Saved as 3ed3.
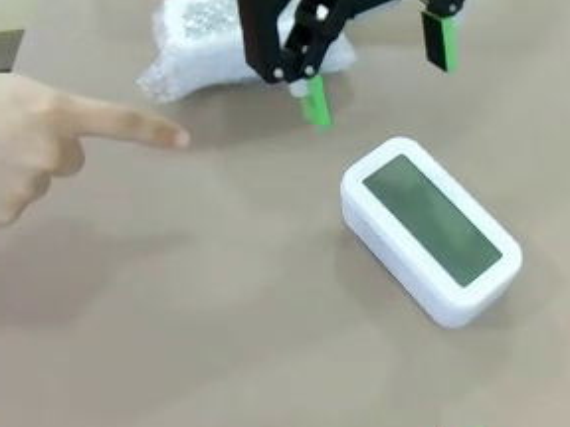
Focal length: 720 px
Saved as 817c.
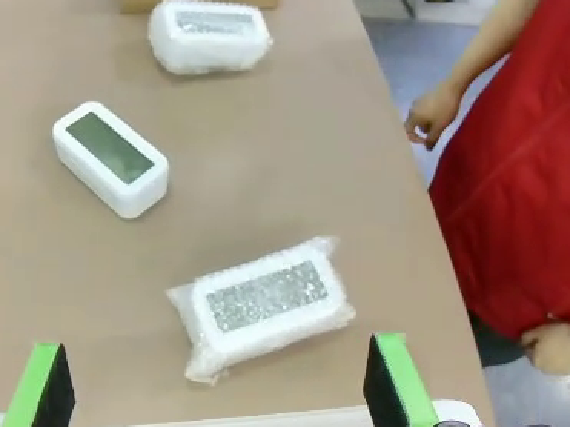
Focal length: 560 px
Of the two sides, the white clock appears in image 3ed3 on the right.
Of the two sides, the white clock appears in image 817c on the left.
